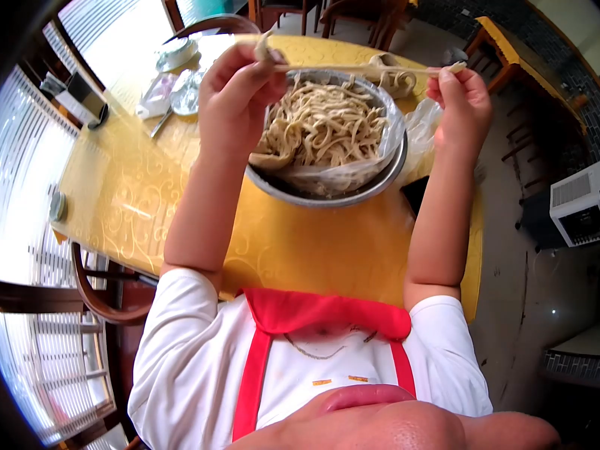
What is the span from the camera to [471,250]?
0.375 metres

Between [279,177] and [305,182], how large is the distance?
47 mm

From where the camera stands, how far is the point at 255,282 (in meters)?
0.372

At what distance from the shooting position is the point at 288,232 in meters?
0.387

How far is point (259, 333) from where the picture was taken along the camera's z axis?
220mm

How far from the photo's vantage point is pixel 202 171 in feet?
0.694

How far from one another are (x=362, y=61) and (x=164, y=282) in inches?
24.92

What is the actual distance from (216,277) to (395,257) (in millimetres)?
297

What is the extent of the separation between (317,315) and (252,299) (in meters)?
0.084

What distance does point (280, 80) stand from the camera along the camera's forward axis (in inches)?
6.65

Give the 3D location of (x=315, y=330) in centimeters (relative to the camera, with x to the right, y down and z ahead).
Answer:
(1.6, 12.4, 25.0)

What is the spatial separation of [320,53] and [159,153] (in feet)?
1.524

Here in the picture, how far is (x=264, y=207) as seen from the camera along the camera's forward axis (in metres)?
0.396

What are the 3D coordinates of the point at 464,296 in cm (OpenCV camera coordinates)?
(32.7, 14.4, 35.8)

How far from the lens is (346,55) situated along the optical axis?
474mm

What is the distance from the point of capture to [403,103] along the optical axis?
1.479 feet

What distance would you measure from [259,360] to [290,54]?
0.642 metres

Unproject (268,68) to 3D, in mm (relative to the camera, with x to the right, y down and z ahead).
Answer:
(-28, -121, 147)
